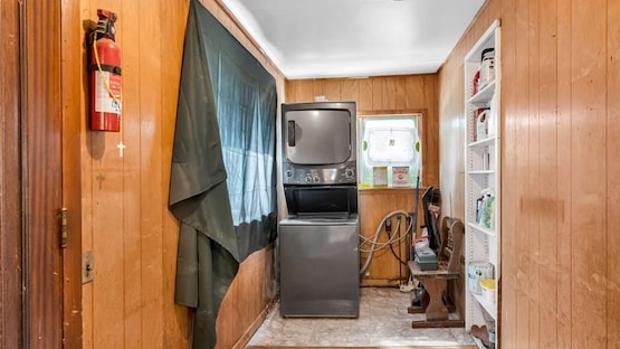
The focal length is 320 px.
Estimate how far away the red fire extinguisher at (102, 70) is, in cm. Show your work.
Endpoints: (103, 9), (105, 131)
Physical size ≈ 39.5 cm
Size in the image = √((105 - 103)² + (131 - 9)²) = 122 px
Depth = focal length · physical size / size in the image = 320 · 39.5 / 122 = 103.6 cm
